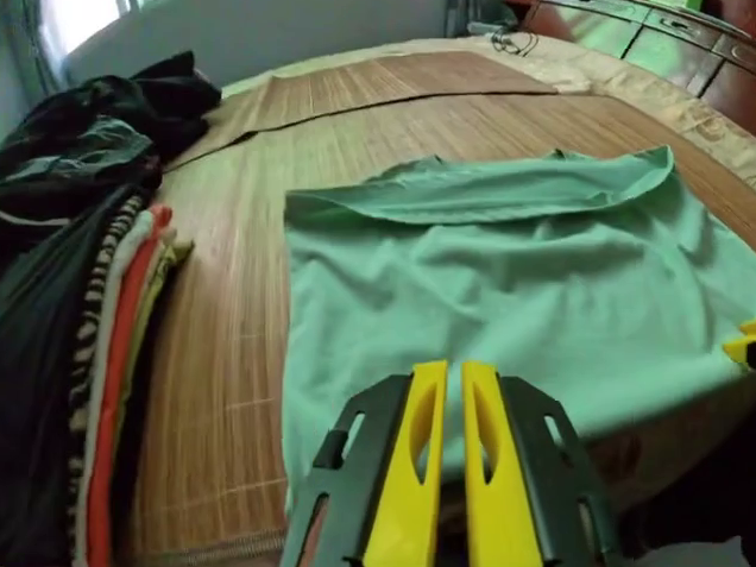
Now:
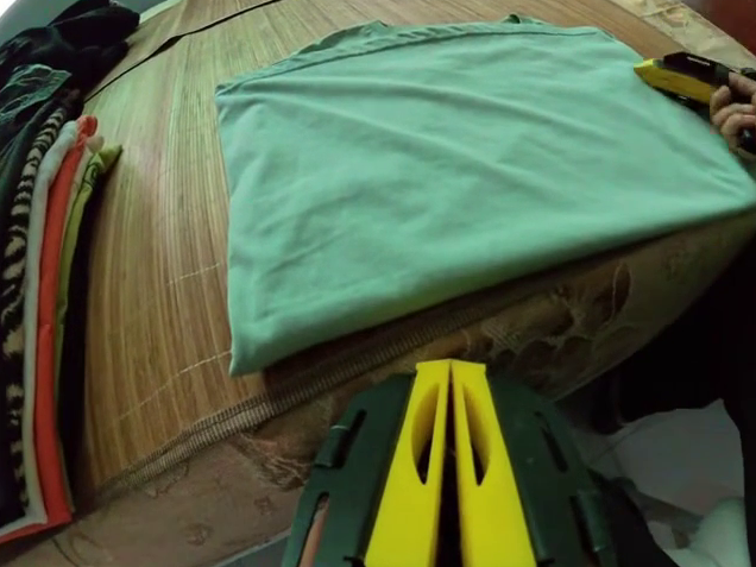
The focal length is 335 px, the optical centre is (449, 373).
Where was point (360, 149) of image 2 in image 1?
[407, 309]
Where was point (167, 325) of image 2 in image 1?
[221, 441]
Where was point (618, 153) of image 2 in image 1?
[648, 313]
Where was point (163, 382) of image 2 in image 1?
[212, 493]
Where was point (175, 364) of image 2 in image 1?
[224, 481]
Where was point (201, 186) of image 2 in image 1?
[263, 310]
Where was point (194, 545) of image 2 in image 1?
out of view
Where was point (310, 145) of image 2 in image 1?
[363, 298]
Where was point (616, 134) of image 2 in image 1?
[648, 291]
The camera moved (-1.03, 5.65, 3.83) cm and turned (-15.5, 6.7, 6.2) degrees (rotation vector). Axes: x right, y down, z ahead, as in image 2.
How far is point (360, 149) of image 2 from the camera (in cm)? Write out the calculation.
In image 1: (407, 309)
Lens distortion: too large to triangulate
Depth by eye ~ 24.7 cm
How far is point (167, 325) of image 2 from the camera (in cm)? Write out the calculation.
In image 1: (221, 441)
Lens distortion: too large to triangulate
Depth by eye ~ 21.3 cm
